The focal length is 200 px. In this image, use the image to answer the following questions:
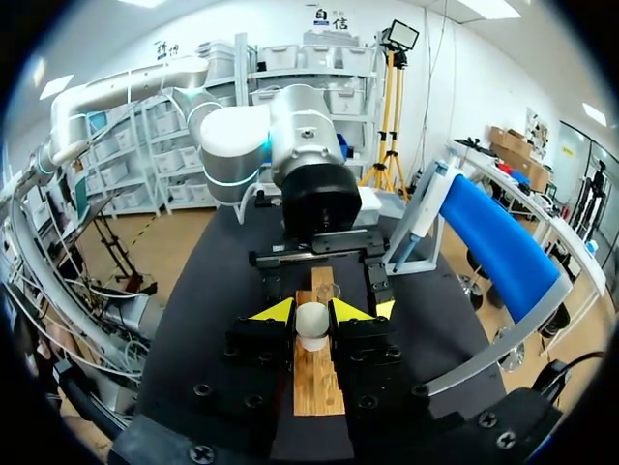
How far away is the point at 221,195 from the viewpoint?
32.9cm

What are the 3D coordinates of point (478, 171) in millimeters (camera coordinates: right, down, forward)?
(2510, -830, 2283)

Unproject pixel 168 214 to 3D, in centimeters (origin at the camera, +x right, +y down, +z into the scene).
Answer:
(-179.9, -14.7, 206.9)

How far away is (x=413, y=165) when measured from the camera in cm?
234.9

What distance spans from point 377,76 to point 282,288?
70.12 inches

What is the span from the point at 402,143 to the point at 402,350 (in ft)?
8.05

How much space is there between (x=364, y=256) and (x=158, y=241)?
2226 mm

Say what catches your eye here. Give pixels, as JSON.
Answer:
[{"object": "white stopper", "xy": [311, 328]}]

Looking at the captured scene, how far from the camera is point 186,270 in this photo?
43.9 cm

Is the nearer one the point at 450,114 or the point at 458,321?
the point at 458,321

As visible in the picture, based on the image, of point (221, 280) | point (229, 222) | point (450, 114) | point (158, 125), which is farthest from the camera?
point (450, 114)

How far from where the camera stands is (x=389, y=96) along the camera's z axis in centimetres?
132.3

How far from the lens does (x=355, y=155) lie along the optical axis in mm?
1852

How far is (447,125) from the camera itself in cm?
201.7

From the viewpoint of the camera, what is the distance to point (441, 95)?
70.39 inches

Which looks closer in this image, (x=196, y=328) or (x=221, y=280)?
(x=196, y=328)

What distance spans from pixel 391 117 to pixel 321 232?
2279mm

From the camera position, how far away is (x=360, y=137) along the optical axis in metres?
2.13
